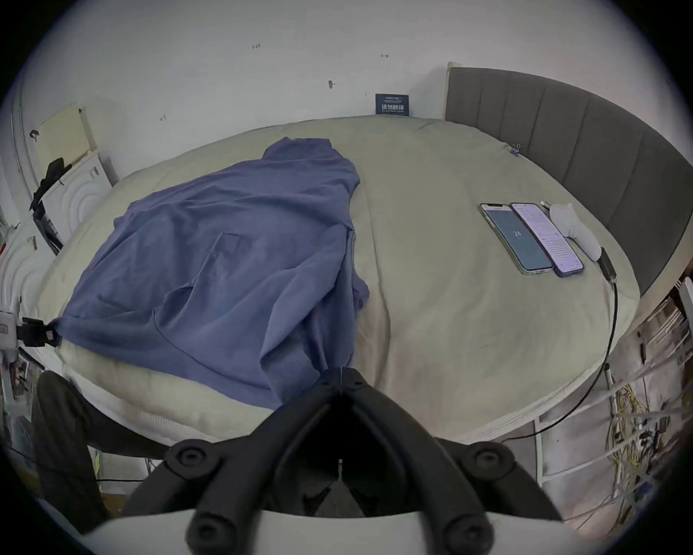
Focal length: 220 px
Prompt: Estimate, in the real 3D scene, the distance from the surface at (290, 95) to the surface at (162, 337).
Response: About 1.146 m apart.

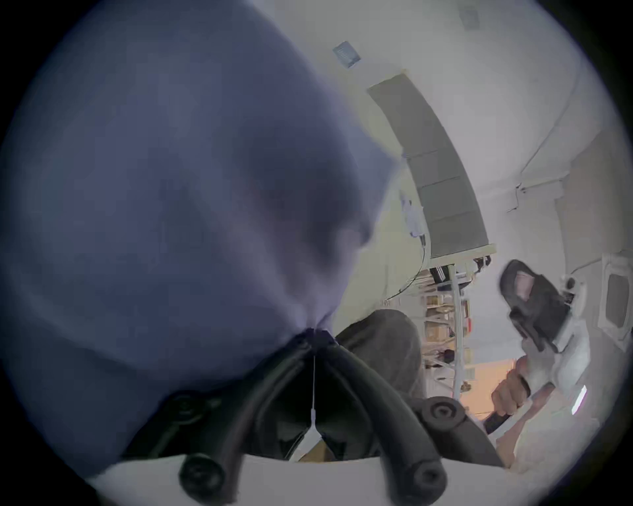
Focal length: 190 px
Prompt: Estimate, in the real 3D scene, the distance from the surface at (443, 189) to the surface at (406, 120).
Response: About 0.433 m apart.

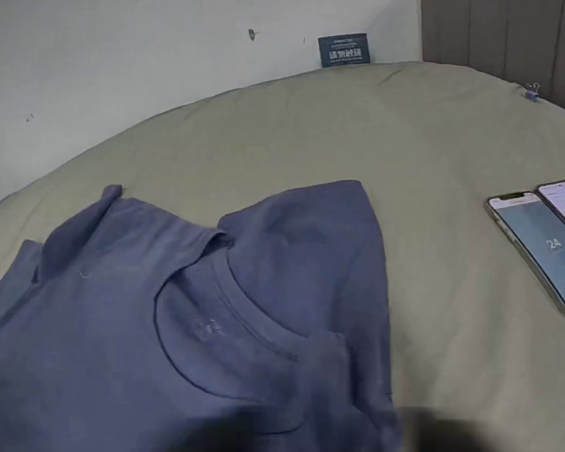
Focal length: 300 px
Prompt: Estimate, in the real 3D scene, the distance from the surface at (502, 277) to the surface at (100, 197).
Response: About 0.569 m apart.

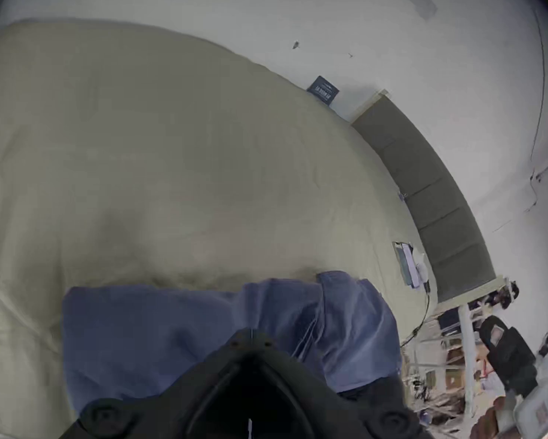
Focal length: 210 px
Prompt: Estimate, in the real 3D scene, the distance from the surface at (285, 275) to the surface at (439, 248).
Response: About 0.836 m apart.

